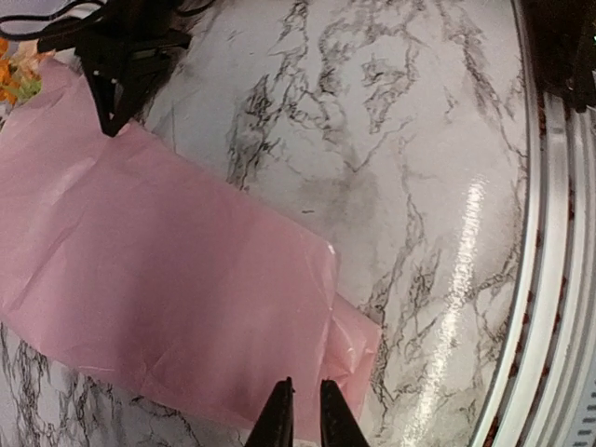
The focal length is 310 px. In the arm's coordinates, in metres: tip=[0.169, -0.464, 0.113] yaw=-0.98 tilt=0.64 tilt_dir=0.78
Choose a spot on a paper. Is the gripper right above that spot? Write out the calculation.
Paper: at (154, 279)
Going straight down, the gripper lands at: (328, 346)
Gap right in the image ~ -0.121 m
Gap up in the image ~ 0.041 m
Image right, in the arm's axes = (cos(yaw), sin(yaw)) = (cos(-0.98), sin(-0.98)) = (0.557, -0.830)
Image up, in the arm's axes = (-sin(yaw), cos(yaw)) = (0.830, 0.557)
Move = gap right * image right + gap up * image up = -0.121 * (0.557, -0.830) + 0.041 * (0.830, 0.557) = (-0.033, 0.123) m
Target = tip + move = (0.169, -0.464) + (-0.033, 0.123) = (0.136, -0.341) m
Distance to move = sqrt((-0.033)**2 + 0.123**2) = 0.127 m
Lined up (within 0.02 m)? 0.127 >= 0.02, so no
